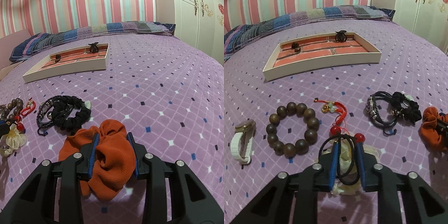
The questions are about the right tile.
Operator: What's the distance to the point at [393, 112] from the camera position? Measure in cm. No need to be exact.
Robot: 17 centimetres
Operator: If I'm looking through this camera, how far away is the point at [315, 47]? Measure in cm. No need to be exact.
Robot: 38 centimetres
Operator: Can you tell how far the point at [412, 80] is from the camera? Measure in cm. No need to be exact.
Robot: 24 centimetres
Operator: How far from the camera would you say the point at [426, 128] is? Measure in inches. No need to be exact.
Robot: 6 inches
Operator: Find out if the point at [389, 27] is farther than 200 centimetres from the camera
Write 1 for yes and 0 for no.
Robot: 0
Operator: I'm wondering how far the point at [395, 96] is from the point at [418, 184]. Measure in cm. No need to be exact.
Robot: 16 centimetres
